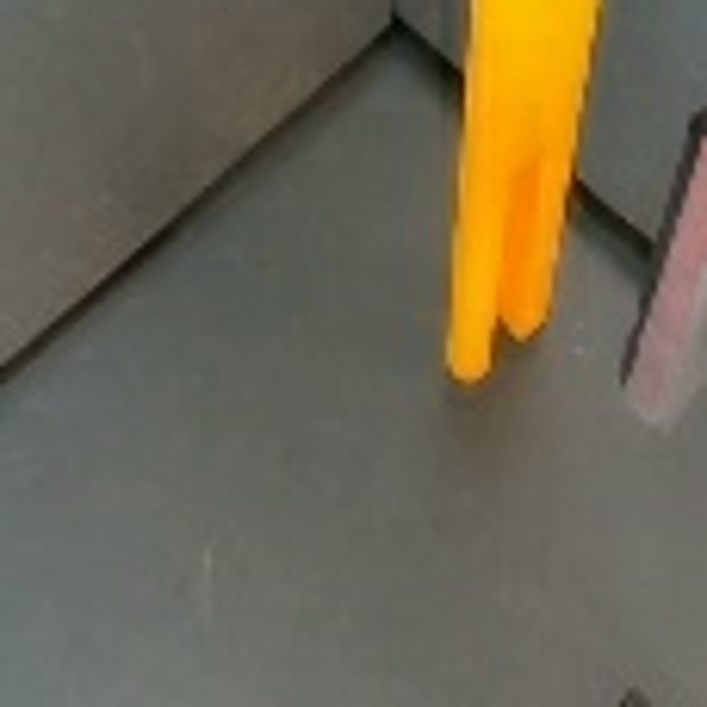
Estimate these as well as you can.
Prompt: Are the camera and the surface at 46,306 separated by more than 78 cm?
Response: nope

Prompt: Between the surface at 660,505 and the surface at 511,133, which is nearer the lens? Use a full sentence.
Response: Checking the surface at 511,133 against the surface at 660,505, the one with less depth is the surface at 511,133.

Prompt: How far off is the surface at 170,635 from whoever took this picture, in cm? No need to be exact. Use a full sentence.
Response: Looking through the camera, the surface at 170,635 is about 30 cm away.

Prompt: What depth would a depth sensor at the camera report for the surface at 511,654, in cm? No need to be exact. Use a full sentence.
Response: The surface at 511,654 lies at roughly 30 cm from the camera.

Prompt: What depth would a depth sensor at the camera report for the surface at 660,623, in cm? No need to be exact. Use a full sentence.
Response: Relative to the camera, the surface at 660,623 sits at a depth of 30 cm.

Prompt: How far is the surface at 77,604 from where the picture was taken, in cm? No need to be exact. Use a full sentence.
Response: The distance between the lens and the surface at 77,604 is 31 cm.

